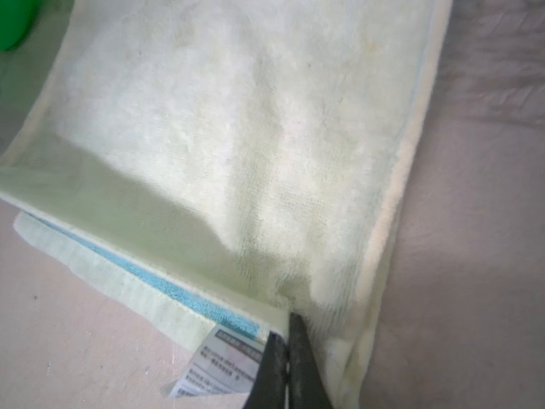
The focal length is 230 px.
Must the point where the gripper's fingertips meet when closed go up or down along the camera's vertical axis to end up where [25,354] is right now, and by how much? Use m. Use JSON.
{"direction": "down", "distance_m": 0.042}

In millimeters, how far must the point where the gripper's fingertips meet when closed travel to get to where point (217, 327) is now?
36

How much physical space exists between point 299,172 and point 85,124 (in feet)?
0.492

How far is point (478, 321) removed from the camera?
0.256 feet

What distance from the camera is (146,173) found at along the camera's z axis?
0.432 feet

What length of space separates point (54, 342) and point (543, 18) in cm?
29.1

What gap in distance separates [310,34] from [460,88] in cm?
6.9

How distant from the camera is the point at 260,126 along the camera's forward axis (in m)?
0.108

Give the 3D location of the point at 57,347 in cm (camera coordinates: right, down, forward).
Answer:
(-13.1, 8.2, 15.1)

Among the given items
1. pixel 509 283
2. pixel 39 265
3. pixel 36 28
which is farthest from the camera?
pixel 36 28

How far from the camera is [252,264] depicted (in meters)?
0.108

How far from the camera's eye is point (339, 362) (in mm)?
87

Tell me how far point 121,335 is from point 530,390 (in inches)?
7.11

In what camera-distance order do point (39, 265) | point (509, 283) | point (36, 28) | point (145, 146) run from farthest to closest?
point (36, 28) > point (39, 265) > point (145, 146) > point (509, 283)

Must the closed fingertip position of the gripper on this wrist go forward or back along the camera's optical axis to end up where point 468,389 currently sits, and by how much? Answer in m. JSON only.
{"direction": "back", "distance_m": 0.018}

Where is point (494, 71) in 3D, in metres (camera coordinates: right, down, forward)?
(0.089, -0.050, 0.086)

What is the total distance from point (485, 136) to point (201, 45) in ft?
0.467

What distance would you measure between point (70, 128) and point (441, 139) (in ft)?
0.722

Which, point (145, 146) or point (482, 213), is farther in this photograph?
point (145, 146)

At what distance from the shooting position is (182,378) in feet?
0.361

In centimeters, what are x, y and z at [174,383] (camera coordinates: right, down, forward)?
(-4.7, 8.2, 11.7)

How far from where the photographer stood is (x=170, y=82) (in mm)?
134

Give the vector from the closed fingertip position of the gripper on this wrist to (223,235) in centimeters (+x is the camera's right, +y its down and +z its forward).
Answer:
(-2.8, -3.6, 1.8)

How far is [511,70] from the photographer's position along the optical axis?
0.084m

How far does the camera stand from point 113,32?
163mm

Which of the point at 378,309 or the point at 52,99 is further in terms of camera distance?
the point at 52,99
